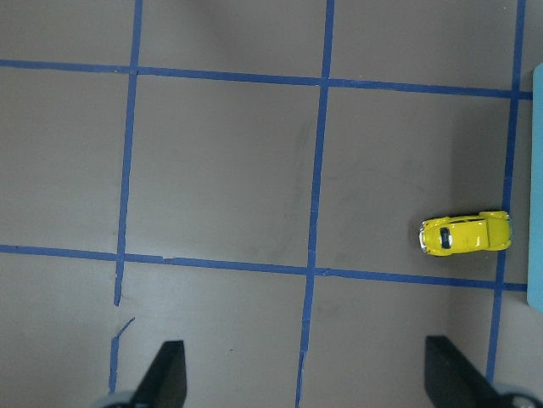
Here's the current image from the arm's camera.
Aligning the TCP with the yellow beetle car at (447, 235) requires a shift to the right.
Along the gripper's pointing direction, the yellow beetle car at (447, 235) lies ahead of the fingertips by 30.3 cm.
